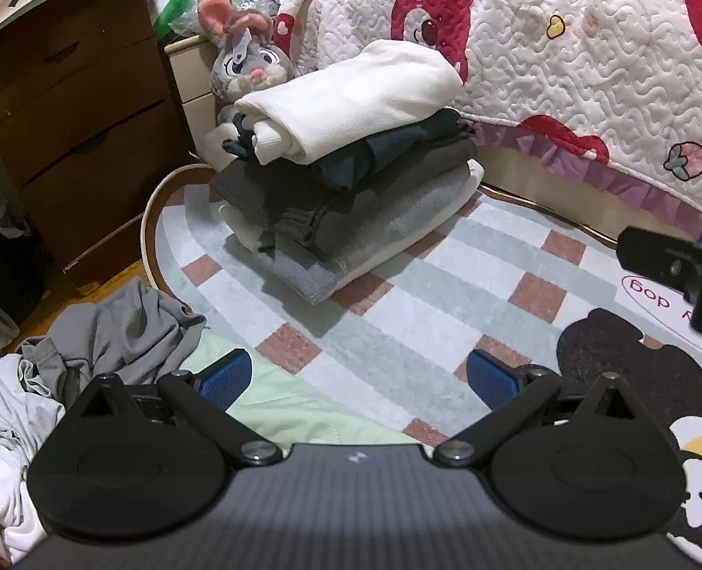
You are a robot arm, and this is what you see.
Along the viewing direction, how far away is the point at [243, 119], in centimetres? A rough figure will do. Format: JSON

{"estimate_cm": 38}

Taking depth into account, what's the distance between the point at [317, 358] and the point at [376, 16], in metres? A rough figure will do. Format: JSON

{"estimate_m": 0.67}

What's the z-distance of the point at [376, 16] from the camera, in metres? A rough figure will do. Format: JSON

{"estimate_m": 0.54}

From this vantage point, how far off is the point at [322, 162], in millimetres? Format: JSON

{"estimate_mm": 320}

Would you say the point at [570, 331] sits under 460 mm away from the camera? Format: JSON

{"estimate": true}

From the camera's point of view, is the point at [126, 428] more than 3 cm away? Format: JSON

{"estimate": true}

